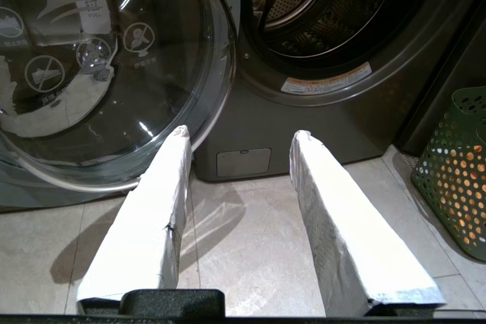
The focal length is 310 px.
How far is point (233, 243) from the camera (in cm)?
86.2
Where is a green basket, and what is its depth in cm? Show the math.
Position in the image: (463, 173)
Endpoints: (461, 89), (461, 247)
Size in the image = 247 - 89 = 158 px
Actual size: about 42.4 cm
Depth = focal length * actual size / size in the image = 310 * 42.4 / 158 = 83.2 cm
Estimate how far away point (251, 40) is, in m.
0.68
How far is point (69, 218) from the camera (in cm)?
94.7
